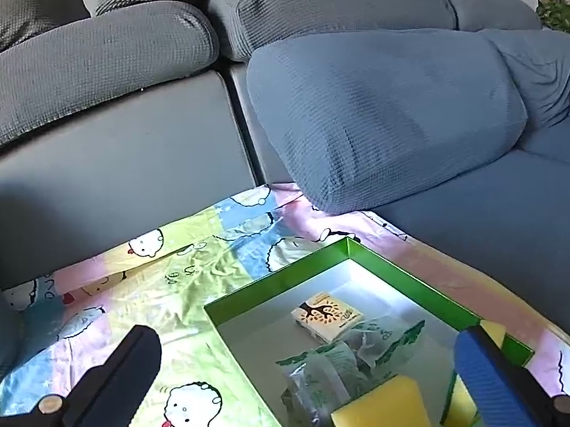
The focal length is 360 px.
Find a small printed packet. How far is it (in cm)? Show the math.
Position in the image: (326, 316)
Endpoints: (307, 331), (345, 302)
Size in the image = √((345 − 307)² + (331 − 302)²) = 48 px
True size ≈ 5.3 cm
Depth = focal length × true size ÷ size in the image = 360 × 5.3 ÷ 48 = 39.8 cm
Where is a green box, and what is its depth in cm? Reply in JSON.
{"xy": [277, 281], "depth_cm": 39.5}
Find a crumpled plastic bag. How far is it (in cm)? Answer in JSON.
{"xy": [340, 366], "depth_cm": 26.3}
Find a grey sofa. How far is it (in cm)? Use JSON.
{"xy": [108, 99], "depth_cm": 55.2}
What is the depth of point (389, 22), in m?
0.735
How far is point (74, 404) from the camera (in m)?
0.062
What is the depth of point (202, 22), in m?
0.566
